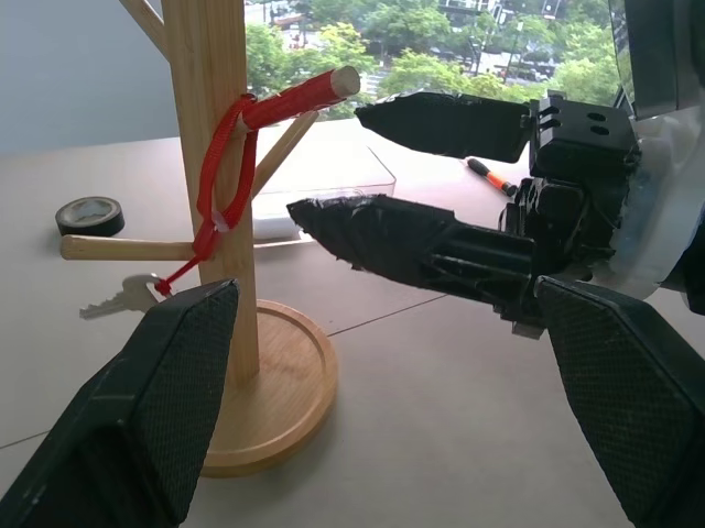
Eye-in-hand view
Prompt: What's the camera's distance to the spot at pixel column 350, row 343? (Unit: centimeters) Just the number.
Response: 32.5

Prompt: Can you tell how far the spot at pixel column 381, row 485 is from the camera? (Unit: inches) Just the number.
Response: 9.4

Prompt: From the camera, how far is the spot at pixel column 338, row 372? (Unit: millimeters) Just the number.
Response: 301

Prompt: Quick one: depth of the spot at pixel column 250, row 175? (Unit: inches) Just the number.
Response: 7.6

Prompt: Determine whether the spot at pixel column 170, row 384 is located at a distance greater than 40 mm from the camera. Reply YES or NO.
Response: YES

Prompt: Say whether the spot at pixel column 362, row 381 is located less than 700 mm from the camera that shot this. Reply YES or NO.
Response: YES

